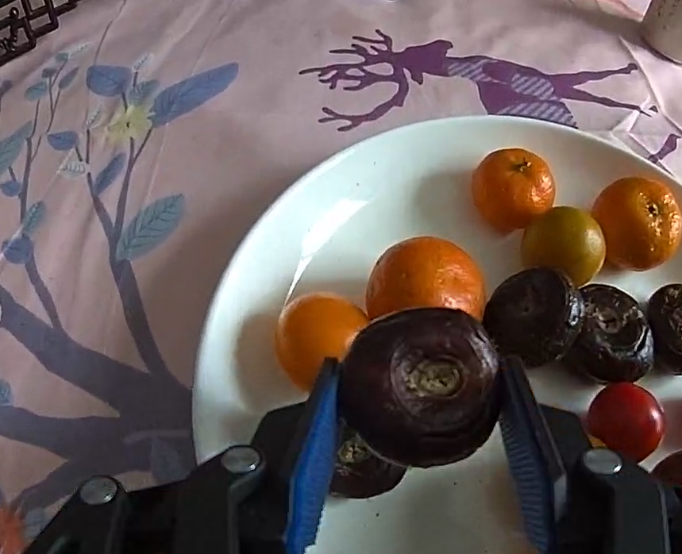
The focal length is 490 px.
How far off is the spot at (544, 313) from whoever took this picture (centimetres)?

16.3

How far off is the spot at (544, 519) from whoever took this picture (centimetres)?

6.9

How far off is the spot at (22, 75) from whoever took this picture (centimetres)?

30.5

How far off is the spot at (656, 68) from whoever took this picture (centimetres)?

29.9

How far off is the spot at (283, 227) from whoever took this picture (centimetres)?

18.9

